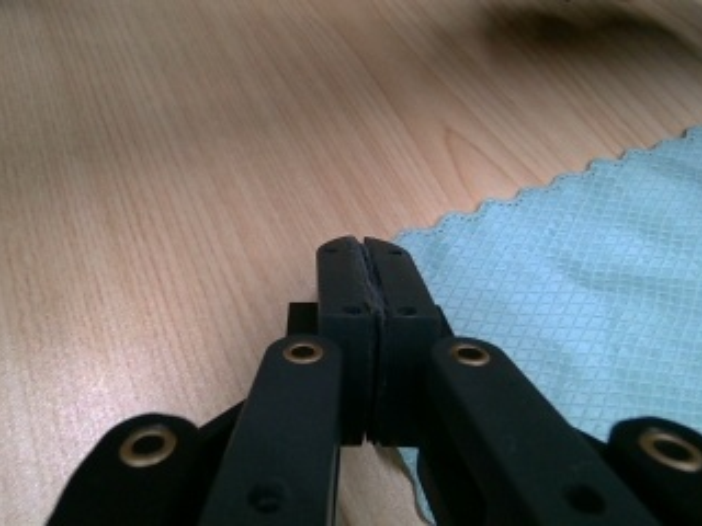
How far back from the lens is the cloth near (x=602, y=296)? Report lengths in metres. Roughly is fine. Digits only.
0.13

In three-dimensional space, how far apart are the spot at pixel (x=77, y=459) and the cloth near (x=602, y=296)? Report lengths in metres. Roughly is fine. Digits only.
0.13

Distance of the spot at pixel (x=356, y=321) relative to the spot at pixel (x=387, y=255)? Report lengths in metres. Roughly is fine. Digits only.
0.02

Out of the spot at pixel (x=84, y=268) and the spot at pixel (x=356, y=321), which one is the farther away?
spot at pixel (x=84, y=268)

How far would I have to move to get from the spot at pixel (x=523, y=121) to the spot at pixel (x=104, y=165) in a straight line? Report lengths in metres. Roughly is fine. Digits only.
0.13

How far apart, point to point, are the spot at pixel (x=84, y=268) and the spot at pixel (x=185, y=373)? Report lengths in metres. Roughly is fine. Digits only.
0.04

For this image, determine the depth of the spot at pixel (x=77, y=459). Report lengths in metres. Roughly is fine. Digits only.
0.09

